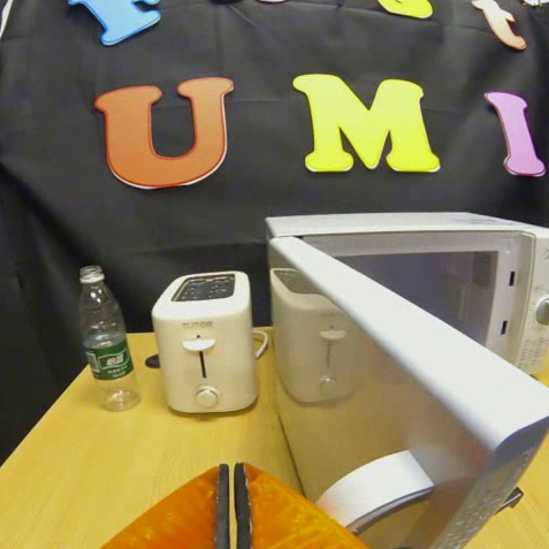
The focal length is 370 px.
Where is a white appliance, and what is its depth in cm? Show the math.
Position in the image: (200, 311)
Edge pixels: (158, 347), (252, 339)
Size in pixels = √((252 − 158)² + (347 − 339)²) = 94 px
Real size ≈ 11.1 cm
Distance = focal length × real size / size in pixels = 370 × 11.1 / 94 = 43.7 cm
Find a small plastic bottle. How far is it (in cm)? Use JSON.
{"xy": [103, 328], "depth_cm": 42.6}
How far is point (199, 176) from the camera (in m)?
0.735
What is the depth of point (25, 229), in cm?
70.0
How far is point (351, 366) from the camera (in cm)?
16.7
